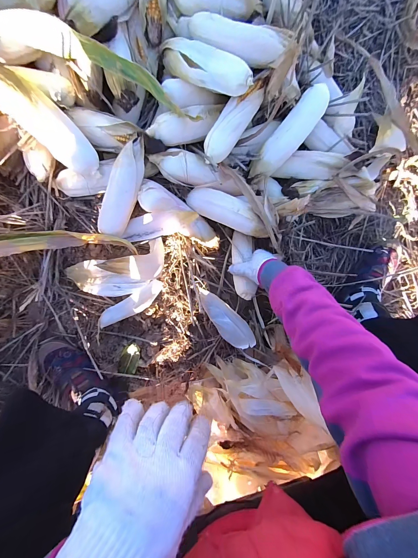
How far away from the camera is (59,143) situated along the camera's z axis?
1.560ft

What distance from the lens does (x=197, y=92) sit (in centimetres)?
53.3

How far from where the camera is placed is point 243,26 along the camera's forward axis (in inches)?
19.57

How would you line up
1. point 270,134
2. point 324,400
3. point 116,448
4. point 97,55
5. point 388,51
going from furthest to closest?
point 388,51 → point 270,134 → point 97,55 → point 324,400 → point 116,448

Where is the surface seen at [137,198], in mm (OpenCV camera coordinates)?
(-148, -168, 536)

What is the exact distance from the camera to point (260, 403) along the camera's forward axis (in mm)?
529

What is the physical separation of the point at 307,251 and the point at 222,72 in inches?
16.77

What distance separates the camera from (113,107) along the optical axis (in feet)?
1.75

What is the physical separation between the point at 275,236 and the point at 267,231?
19 mm

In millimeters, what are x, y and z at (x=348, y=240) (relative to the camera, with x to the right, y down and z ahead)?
(367, -100, 676)

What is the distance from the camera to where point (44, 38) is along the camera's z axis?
0.44 meters

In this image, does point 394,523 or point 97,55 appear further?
point 97,55

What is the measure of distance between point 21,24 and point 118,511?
672mm

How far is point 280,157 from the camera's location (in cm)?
56.4

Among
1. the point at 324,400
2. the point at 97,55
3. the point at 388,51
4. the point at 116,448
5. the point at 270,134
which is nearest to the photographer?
the point at 116,448

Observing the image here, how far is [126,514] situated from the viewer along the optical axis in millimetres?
189

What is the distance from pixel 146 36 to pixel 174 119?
0.18 metres

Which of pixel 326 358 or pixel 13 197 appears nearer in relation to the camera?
pixel 326 358

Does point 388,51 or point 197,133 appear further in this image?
point 388,51

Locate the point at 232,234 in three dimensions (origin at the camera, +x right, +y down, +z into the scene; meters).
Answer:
(0.058, -0.108, 0.629)

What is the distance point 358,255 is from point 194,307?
445mm

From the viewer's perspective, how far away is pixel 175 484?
0.21 metres

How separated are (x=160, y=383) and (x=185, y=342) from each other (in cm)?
11.5
